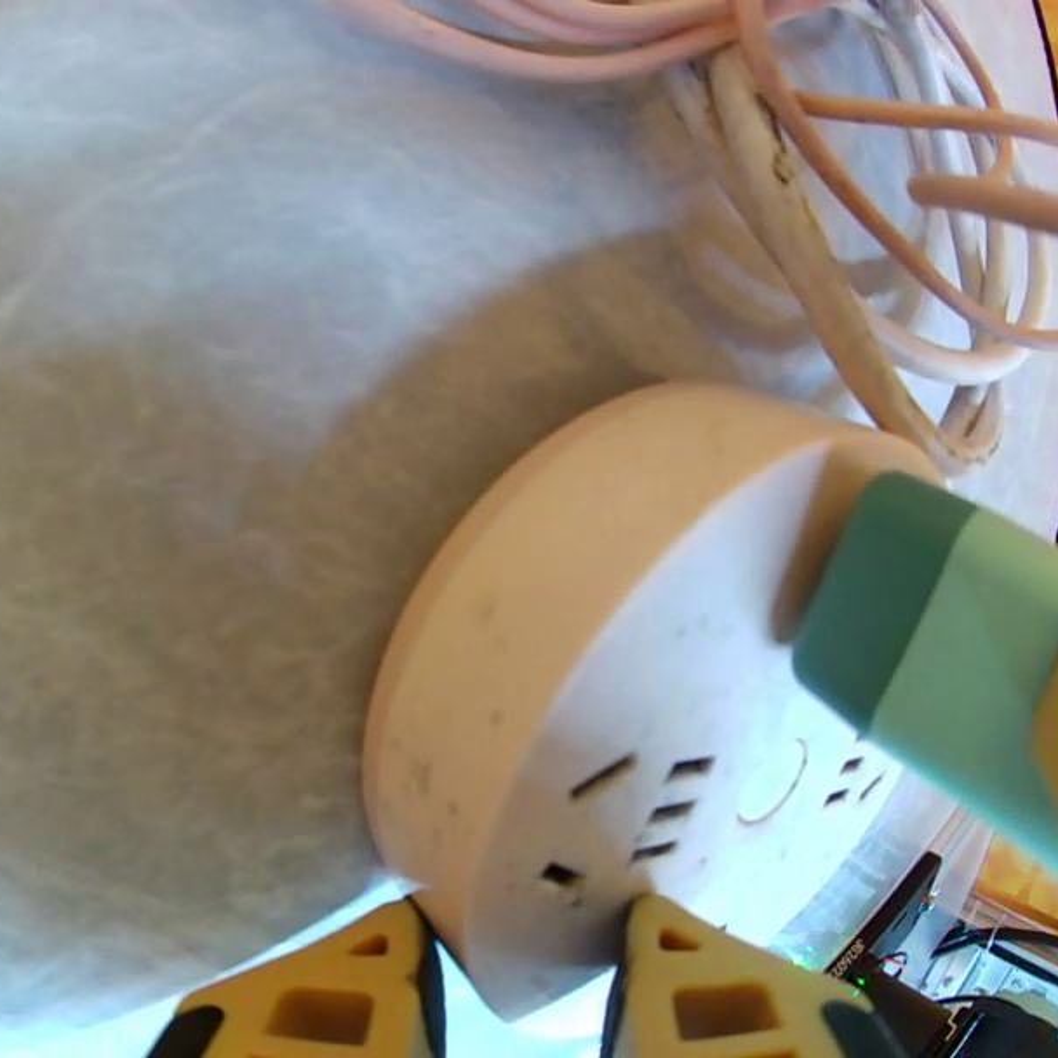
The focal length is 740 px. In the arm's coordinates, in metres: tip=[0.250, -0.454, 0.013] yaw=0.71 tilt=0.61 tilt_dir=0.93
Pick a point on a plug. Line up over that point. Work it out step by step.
Plug: at (938, 655)
Spot straight below the gripper: (525, 917)
Gap right in the picture ~ 0.024 m
Gap up in the picture ~ 0.046 m
Picture right, in the arm's axes = (cos(yaw), sin(yaw)) = (cos(0.71), sin(0.71)) = (0.758, 0.652)
Picture up, in the arm's axes = (-sin(yaw), cos(yaw)) = (-0.652, 0.758)
Move = gap right * picture right + gap up * picture up = 0.024 * (0.758, 0.652) + 0.046 * (-0.652, 0.758) = (-0.012, 0.051) m
New position = tip + move = (0.250, -0.454) + (-0.012, 0.051) = (0.238, -0.403) m
Length of the move = sqrt((-0.012)**2 + 0.051**2) = 0.052 m
Lined up before the move (within 0.02 m)? 0.052 >= 0.02, so no
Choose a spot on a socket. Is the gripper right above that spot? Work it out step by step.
Socket: at (608, 698)
Spot straight below the gripper: (525, 917)
Gap right in the picture ~ 0.000 m
Gap up in the picture ~ 0.041 m
Picture right, in the arm's axes = (cos(yaw), sin(yaw)) = (cos(0.71), sin(0.71)) = (0.758, 0.652)
Picture up, in the arm's axes = (-sin(yaw), cos(yaw)) = (-0.652, 0.758)
Move = gap right * picture right + gap up * picture up = 0.000 * (0.758, 0.652) + 0.041 * (-0.652, 0.758) = (-0.027, 0.031) m
New position = tip + move = (0.250, -0.454) + (-0.027, 0.031) = (0.223, -0.423) m
Length of the move = sqrt((-0.027)**2 + 0.031**2) = 0.041 m
Lined up (within 0.02 m)? 0.041 >= 0.02, so no
